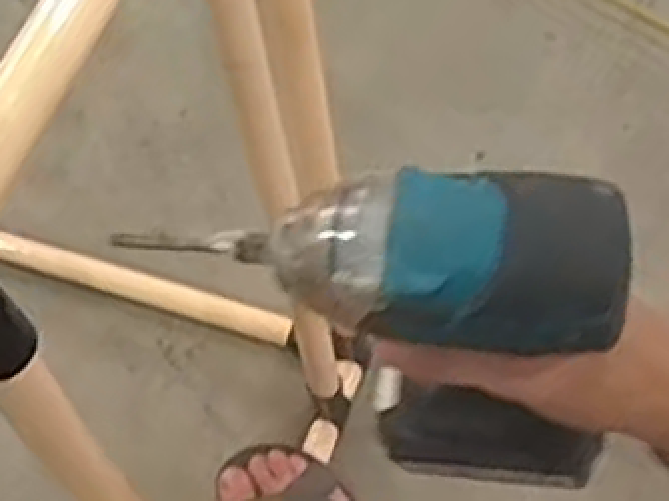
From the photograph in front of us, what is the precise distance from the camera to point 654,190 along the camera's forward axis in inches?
45.59

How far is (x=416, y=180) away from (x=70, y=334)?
781 mm

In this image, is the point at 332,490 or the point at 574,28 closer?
the point at 332,490

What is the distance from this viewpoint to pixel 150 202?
123.5 cm

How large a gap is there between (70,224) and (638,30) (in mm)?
657

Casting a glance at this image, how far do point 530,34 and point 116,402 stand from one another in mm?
598

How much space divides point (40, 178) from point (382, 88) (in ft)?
1.219

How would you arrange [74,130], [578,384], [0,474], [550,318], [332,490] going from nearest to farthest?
[550,318], [578,384], [332,490], [0,474], [74,130]

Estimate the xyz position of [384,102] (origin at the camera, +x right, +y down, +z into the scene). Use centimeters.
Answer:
(5.2, -15.3, 120.3)

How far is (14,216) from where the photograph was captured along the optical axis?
1.204m

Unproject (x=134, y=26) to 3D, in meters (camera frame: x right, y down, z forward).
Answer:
(-0.221, -0.248, 1.290)

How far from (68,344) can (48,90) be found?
0.702 meters

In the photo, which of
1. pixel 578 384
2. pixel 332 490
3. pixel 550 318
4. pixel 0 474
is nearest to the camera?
pixel 550 318

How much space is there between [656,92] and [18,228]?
68.6 centimetres

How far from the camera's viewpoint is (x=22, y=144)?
450 millimetres

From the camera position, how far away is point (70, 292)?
1.163 meters

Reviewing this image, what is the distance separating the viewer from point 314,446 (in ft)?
3.464

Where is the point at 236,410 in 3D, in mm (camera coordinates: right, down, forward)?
(-93, 151, 1102)

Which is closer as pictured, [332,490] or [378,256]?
[378,256]

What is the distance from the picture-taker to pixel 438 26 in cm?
127.6

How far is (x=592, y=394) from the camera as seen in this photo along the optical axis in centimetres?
45.4

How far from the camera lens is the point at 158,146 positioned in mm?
1256

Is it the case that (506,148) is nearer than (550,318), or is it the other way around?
(550,318)
